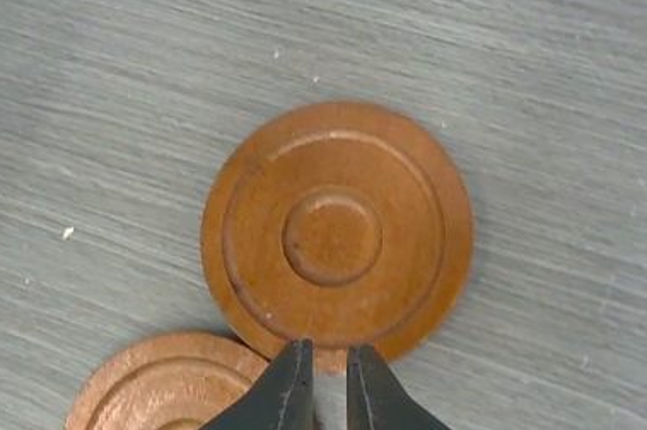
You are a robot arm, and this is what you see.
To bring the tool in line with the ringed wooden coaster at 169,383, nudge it left.
